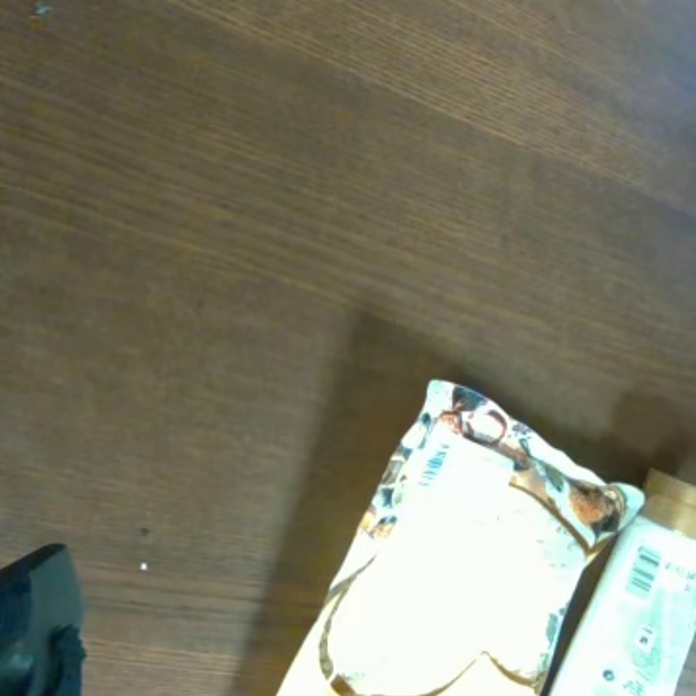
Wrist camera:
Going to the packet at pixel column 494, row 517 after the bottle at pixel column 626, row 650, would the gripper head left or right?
Left.
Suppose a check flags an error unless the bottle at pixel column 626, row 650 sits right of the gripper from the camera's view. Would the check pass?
Yes.
